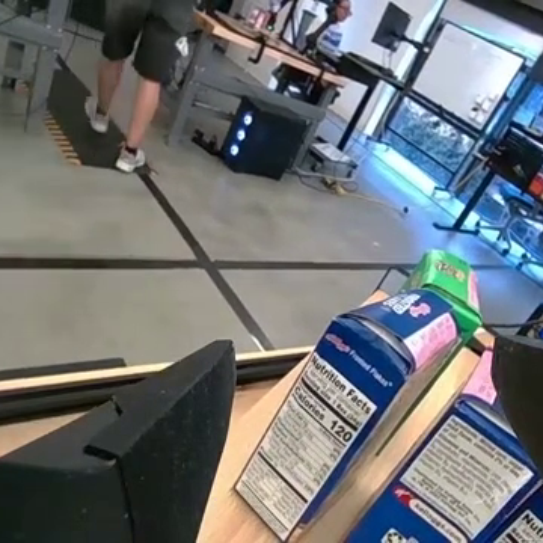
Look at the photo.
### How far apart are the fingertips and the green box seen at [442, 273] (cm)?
20.2 cm

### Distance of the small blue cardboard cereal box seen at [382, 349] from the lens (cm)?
20.0 cm

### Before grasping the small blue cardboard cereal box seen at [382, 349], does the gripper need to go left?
nope

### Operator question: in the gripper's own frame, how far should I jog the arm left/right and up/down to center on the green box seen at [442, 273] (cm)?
6.5 cm to the right / 4.6 cm down

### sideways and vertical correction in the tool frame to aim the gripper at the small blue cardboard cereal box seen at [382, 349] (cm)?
1.5 cm to the right / 4.2 cm down

